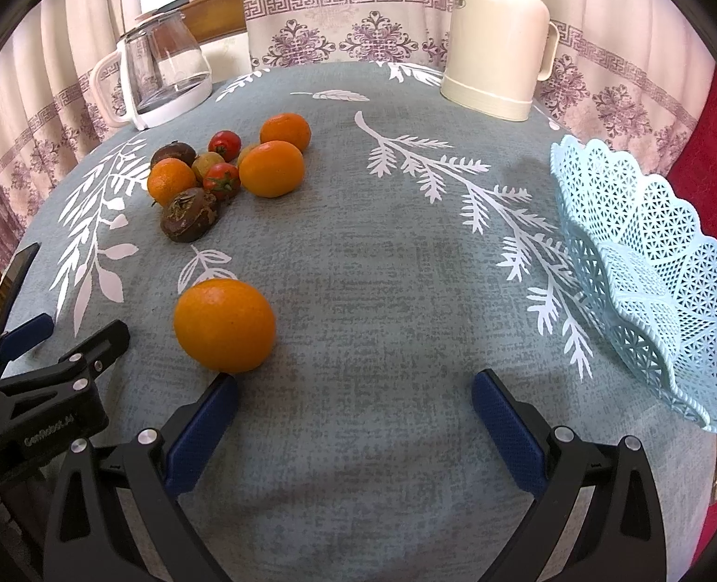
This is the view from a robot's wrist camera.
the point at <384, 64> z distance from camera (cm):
35.7
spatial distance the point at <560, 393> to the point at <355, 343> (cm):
9.8
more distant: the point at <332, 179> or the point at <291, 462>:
point at <332, 179>
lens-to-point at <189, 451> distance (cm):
6.4
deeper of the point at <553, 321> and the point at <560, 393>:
point at <553, 321>
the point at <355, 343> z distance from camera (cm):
11.8
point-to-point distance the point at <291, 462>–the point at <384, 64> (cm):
51.0
